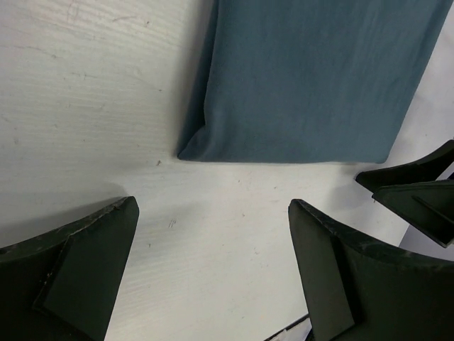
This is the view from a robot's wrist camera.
[INFO] sideways move to the teal-blue cloth seen at column 314, row 79: 7.1 cm to the right
[INFO] the teal-blue cloth seen at column 314, row 79 camera range: 19.9 cm
